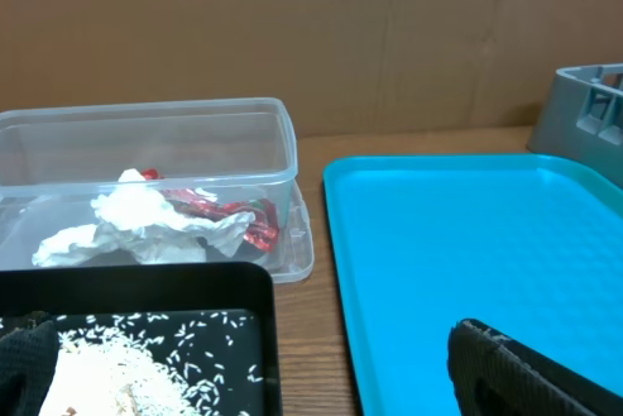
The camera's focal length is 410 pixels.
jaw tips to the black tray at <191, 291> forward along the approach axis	7.0 inches
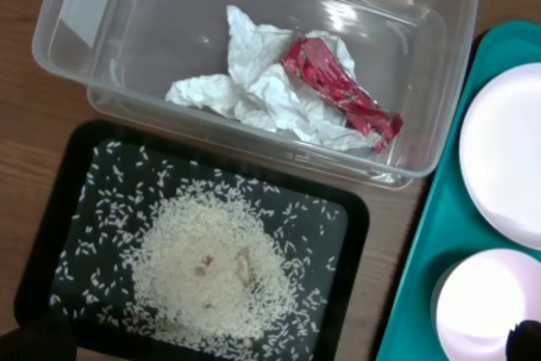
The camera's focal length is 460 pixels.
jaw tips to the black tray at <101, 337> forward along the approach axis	9.1 inches
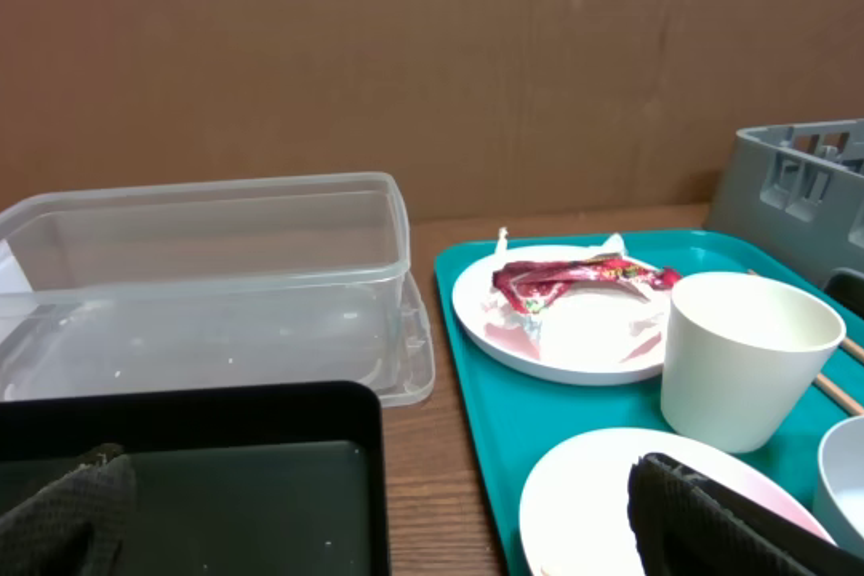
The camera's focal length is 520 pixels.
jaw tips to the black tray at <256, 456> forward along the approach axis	6.6 inches
